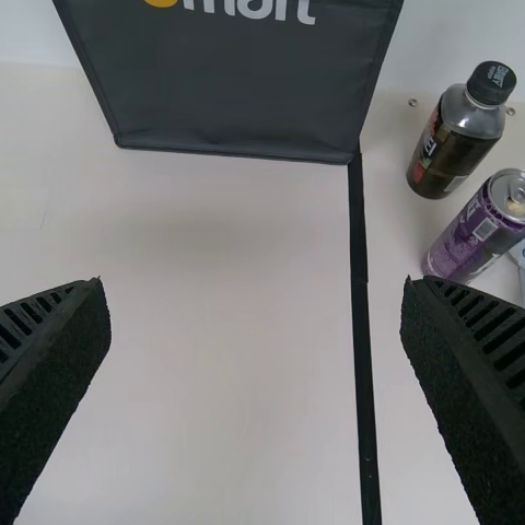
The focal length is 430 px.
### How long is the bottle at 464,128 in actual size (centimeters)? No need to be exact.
approx. 17 centimeters

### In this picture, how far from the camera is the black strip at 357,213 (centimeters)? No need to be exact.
approx. 51 centimeters

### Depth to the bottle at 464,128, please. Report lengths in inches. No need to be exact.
approx. 17 inches

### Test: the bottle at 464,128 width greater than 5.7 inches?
no

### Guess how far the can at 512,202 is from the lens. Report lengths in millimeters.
approx. 353 millimeters

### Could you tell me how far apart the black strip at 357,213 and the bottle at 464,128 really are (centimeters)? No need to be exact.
approx. 15 centimeters

